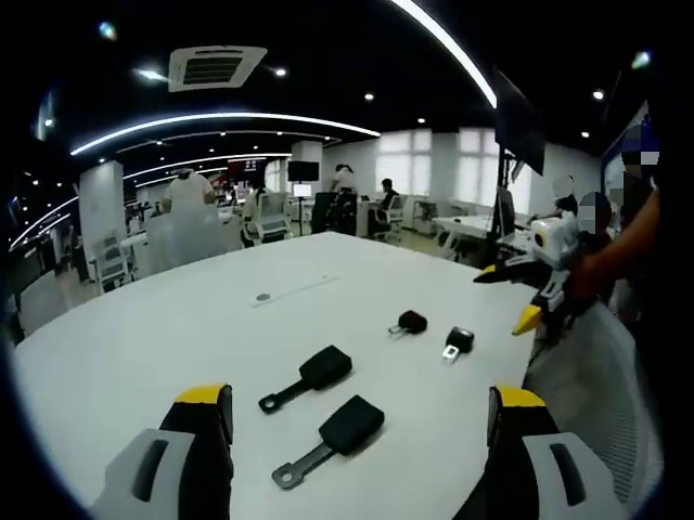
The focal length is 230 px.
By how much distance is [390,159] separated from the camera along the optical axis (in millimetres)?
5023

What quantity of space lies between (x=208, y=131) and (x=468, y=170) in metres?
5.852

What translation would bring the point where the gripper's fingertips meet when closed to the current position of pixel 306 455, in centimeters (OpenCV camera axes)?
(-6.7, 15.4, 9.5)

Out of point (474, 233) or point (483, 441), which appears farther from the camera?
point (474, 233)

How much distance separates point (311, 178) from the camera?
380.1 centimetres

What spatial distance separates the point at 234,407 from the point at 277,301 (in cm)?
33.4

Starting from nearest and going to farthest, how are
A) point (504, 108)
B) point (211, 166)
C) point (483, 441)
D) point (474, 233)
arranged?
point (483, 441)
point (504, 108)
point (474, 233)
point (211, 166)

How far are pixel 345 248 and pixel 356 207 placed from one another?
263.3cm

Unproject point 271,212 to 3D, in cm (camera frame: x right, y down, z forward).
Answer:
(-115.3, -87.4, 278.2)

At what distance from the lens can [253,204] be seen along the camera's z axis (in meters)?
2.671

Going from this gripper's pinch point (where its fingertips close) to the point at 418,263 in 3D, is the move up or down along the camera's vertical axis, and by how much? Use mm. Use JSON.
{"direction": "up", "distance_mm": 120}

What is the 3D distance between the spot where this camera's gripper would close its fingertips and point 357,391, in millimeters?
233

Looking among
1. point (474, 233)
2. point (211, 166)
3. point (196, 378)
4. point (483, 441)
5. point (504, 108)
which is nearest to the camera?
point (483, 441)

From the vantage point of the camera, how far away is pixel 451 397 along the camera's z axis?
30.2 centimetres

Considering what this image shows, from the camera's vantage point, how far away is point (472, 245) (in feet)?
7.745

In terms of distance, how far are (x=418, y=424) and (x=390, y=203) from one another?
14.656 feet

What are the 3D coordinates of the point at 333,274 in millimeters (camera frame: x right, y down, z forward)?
(-85, -15, 754)

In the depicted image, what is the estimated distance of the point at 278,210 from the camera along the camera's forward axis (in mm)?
2854

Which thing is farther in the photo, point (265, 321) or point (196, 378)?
point (265, 321)

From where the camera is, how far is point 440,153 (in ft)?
13.698

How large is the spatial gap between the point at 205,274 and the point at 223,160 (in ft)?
21.844

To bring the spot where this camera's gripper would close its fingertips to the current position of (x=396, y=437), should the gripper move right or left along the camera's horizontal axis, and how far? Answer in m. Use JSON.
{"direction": "right", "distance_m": 0.045}

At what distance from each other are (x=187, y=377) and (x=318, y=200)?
312.7 centimetres

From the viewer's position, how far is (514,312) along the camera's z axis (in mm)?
536

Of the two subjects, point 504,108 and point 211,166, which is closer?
point 504,108

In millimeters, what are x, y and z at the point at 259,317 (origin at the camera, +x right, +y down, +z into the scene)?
(-230, 90, 491)

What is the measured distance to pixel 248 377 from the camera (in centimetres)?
32.3
